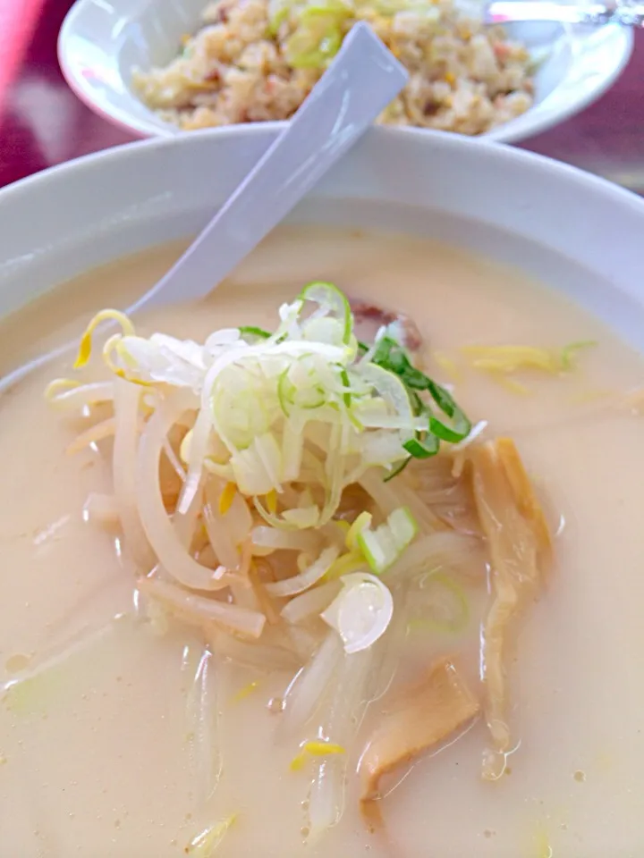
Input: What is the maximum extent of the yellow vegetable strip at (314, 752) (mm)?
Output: 11
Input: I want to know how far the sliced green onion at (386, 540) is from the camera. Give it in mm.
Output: 263
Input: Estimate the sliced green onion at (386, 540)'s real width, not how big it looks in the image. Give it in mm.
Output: 10
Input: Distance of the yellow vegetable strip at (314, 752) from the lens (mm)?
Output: 244
